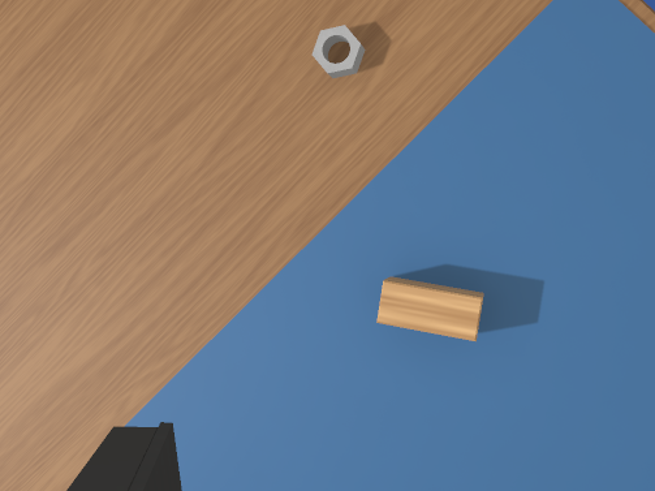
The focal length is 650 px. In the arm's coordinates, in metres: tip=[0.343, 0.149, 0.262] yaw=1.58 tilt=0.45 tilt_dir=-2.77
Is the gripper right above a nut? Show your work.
Nut: pixel (324, 47)
Where the gripper would land: (476, 300)
Error right in the image ~ -0.091 m
Error up in the image ~ 0.143 m
Image right, in the arm's axes = (cos(yaw), sin(yaw)) = (cos(1.58), sin(1.58)) = (-0.009, 1.000)
Image up, in the arm's axes = (-sin(yaw), cos(yaw)) = (-1.000, -0.009)
Move = error right * image right + error up * image up = -0.091 * (-0.009, 1.000) + 0.143 * (-1.000, -0.009) = (-0.142, -0.092) m
Target = tip + move = (0.343, 0.149) + (-0.142, -0.092) = (0.201, 0.057) m
Distance to move = sqrt((-0.142)**2 + (-0.092)**2) = 0.169 m
Lined up (within 0.02 m)? 0.169 >= 0.02, so no
